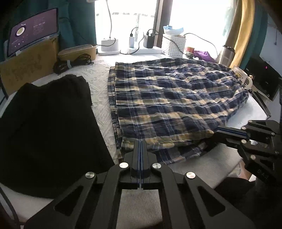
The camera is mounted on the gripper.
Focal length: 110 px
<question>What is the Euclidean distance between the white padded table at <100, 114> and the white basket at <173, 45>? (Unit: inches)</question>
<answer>It comes to 18 in.</answer>
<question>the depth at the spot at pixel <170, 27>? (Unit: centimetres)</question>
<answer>It's roughly 37 cm from the lens.</answer>
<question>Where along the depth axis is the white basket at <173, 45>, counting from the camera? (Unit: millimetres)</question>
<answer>About 409 mm from the camera.</answer>
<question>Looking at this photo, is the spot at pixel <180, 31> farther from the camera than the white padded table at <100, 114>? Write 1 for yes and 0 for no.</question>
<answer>1</answer>
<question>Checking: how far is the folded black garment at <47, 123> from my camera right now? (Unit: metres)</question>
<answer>0.13 m, roughly.</answer>
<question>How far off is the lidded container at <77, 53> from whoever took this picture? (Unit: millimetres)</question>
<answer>It's 288 mm away.</answer>
